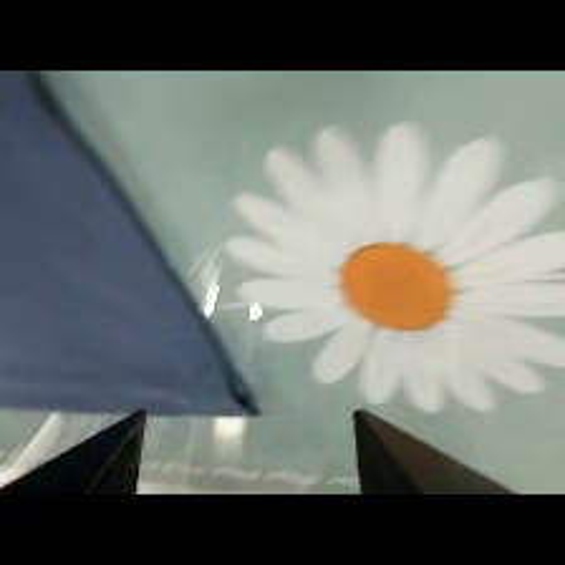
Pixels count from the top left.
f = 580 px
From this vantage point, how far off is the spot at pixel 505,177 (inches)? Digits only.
6.6
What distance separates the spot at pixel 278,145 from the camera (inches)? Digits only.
7.2
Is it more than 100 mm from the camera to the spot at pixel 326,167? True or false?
true
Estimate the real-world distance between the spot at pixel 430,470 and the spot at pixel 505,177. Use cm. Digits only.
8.7
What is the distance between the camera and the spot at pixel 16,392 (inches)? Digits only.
13.3
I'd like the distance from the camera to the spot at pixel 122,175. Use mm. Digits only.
212
